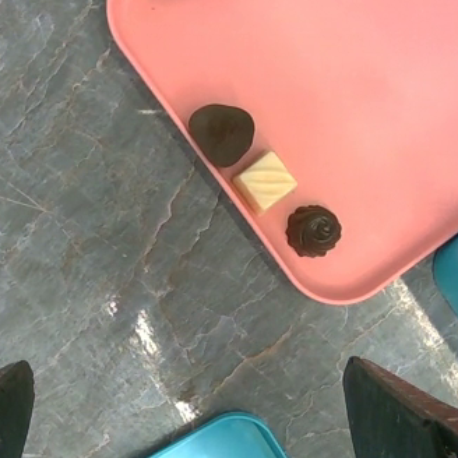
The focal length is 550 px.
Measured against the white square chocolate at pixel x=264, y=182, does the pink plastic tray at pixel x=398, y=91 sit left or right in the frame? right
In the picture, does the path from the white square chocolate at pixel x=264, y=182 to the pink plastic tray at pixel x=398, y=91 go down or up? up
